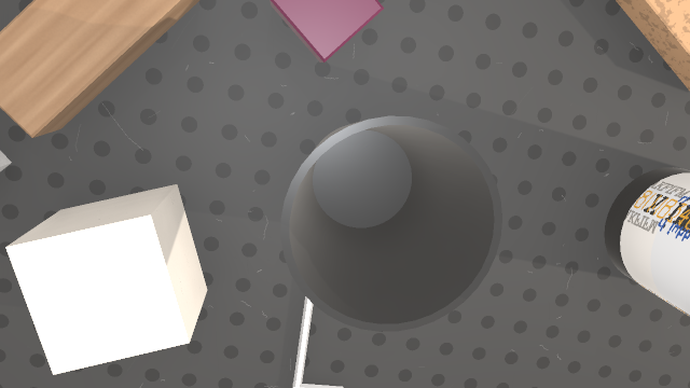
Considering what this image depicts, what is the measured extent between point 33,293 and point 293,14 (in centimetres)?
15.0

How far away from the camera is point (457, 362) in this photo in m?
0.314

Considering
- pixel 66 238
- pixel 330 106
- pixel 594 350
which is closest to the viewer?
pixel 66 238

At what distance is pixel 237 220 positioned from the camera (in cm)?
28.4

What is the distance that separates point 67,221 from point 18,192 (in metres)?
0.046

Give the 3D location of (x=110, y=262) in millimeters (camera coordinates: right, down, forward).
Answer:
(-92, 27, 225)

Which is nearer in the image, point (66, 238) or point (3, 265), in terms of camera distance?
point (66, 238)

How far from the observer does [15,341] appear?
0.287 metres

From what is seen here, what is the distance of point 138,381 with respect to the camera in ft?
0.978

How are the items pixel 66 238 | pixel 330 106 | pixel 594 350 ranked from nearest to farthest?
pixel 66 238 < pixel 330 106 < pixel 594 350

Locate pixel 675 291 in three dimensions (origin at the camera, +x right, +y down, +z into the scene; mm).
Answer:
(145, 43, 254)

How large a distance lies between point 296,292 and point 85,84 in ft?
0.457

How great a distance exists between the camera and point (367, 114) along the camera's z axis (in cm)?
27.8

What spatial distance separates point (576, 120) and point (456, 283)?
0.127 metres

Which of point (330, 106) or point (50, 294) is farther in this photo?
point (330, 106)

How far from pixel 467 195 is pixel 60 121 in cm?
17.5

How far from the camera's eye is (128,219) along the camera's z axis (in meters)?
0.223

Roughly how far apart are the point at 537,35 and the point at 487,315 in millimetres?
146

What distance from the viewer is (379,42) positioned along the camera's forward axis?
0.890 ft

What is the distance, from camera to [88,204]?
27.4 centimetres

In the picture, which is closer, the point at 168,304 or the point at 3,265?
the point at 168,304

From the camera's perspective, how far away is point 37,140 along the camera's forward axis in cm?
26.6

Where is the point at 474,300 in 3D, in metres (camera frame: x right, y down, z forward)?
(0.069, 0.056, 0.307)
